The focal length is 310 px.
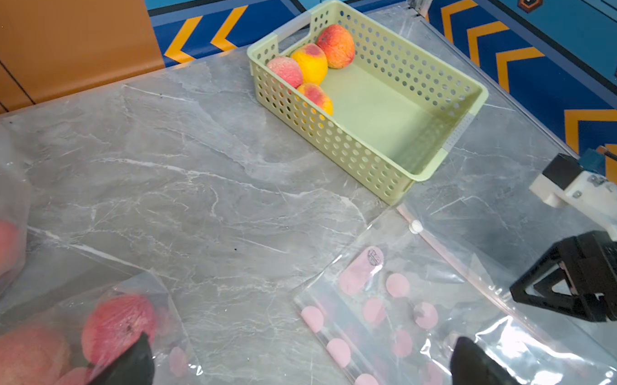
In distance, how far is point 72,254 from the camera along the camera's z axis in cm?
35.2

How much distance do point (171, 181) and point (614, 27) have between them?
694 mm

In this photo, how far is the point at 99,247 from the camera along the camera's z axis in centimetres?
35.9

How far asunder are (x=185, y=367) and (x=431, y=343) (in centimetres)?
26.3

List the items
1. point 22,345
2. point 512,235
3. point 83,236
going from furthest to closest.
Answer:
point 512,235
point 83,236
point 22,345

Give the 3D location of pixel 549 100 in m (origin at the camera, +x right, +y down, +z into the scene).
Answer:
(0.456, -0.164, 0.578)

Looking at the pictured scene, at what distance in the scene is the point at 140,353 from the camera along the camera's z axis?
88 millimetres

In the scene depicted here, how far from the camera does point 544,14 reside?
0.536 meters

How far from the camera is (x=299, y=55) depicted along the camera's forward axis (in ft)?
1.544

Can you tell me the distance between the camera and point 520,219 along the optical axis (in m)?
0.439

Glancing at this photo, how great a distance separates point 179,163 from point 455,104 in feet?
1.389

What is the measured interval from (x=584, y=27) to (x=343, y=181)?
47.1cm

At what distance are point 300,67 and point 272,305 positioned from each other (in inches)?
12.85

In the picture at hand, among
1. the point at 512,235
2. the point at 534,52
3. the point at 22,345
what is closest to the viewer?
the point at 22,345

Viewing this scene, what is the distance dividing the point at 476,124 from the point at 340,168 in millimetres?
263

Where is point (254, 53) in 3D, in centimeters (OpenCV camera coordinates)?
(-7.8, -18.6, 43.0)

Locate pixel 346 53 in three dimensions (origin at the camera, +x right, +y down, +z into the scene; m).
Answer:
(0.063, -0.220, 0.509)

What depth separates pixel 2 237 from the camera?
0.312 metres

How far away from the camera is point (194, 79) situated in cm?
50.3

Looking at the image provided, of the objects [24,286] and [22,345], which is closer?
[22,345]

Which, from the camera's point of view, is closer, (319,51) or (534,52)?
(319,51)

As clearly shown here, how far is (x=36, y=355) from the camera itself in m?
0.260
